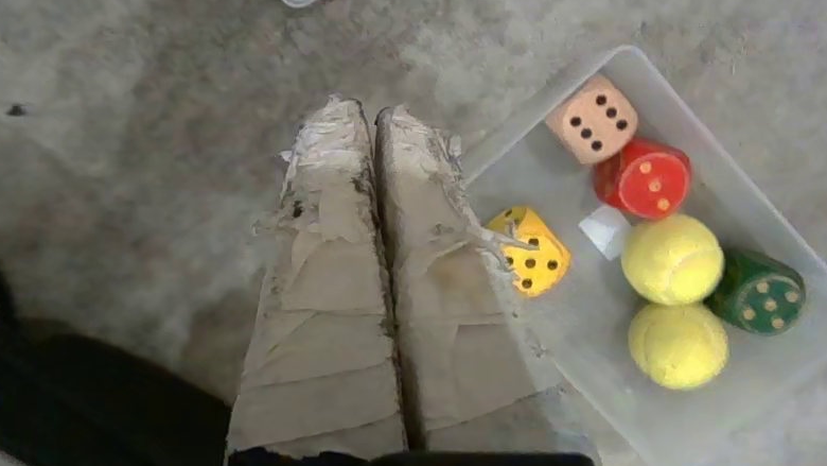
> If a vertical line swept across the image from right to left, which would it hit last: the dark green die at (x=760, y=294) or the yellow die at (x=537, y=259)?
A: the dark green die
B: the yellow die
B
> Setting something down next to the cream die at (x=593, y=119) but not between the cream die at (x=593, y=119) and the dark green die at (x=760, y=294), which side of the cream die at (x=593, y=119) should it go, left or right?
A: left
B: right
A
